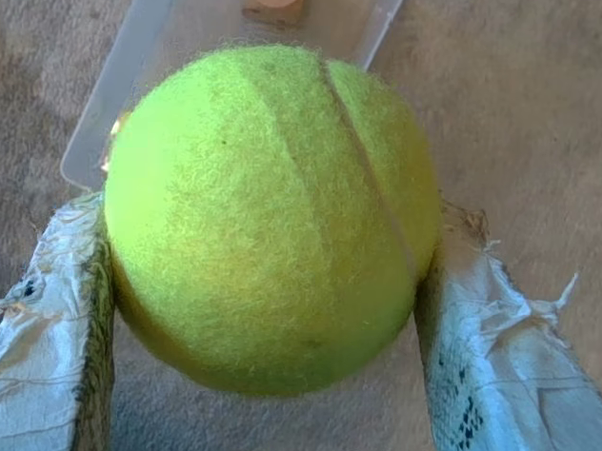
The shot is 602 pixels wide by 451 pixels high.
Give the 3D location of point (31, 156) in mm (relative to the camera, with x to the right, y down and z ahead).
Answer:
(-239, -61, 511)

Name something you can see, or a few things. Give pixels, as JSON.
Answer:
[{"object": "fuzzy yellow-green tennis ball", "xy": [270, 218]}]

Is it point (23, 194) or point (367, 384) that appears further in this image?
point (367, 384)

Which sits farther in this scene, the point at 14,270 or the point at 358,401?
the point at 358,401

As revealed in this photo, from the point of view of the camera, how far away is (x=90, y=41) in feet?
1.67

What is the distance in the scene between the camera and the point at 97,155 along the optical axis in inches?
20.37

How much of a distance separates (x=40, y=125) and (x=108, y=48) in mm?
90

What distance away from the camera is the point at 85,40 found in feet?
1.67

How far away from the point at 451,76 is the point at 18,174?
387 mm

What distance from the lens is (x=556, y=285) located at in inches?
22.80

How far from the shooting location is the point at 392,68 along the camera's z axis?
540 millimetres

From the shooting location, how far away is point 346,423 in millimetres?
570

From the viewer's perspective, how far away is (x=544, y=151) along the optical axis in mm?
566

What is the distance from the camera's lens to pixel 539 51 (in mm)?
556

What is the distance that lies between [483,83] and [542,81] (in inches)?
1.99

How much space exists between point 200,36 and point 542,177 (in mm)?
321

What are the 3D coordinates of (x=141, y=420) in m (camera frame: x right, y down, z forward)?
(-0.150, 0.182, 0.545)
